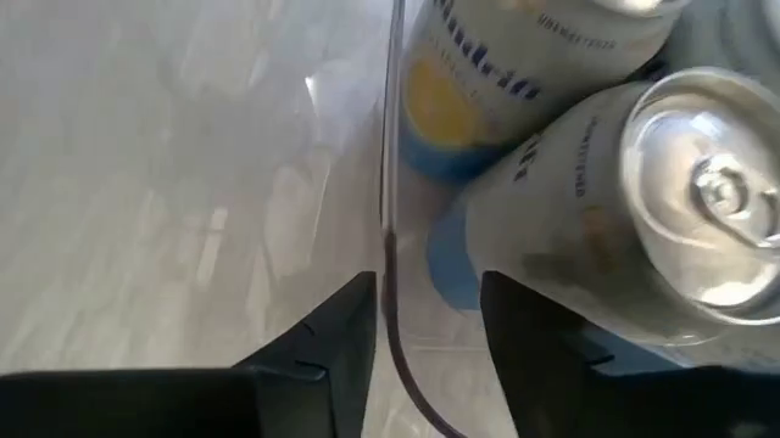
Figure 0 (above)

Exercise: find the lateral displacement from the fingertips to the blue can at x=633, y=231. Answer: Right: 37 millimeters
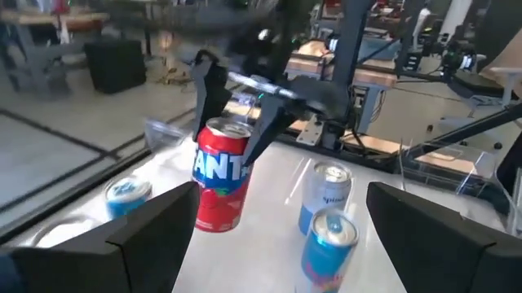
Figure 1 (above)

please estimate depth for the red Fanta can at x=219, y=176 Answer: 255 millimeters
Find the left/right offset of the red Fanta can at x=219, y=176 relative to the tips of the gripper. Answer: Left: 52 millimeters
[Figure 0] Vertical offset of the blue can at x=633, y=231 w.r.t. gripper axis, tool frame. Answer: Up: 26 millimeters
